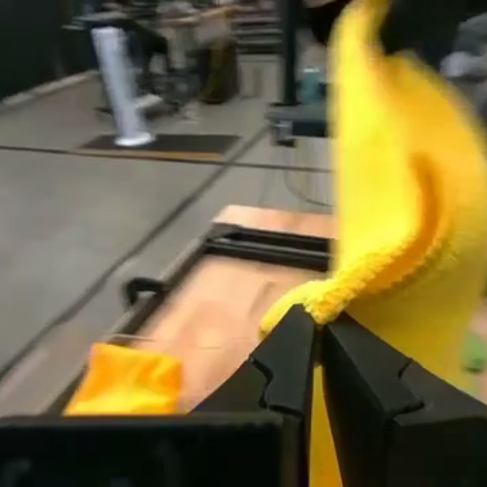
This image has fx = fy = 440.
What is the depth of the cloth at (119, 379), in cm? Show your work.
Real size ≈ 11.0 cm
Endpoints: (83, 379), (180, 379)
Size in the image = 180 - 83 = 97 px
Depth = focal length · real size / size in the image = 440 · 11.0 / 97 = 49.9 cm
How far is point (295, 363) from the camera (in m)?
0.073
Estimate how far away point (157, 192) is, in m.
2.939
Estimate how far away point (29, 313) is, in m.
2.042
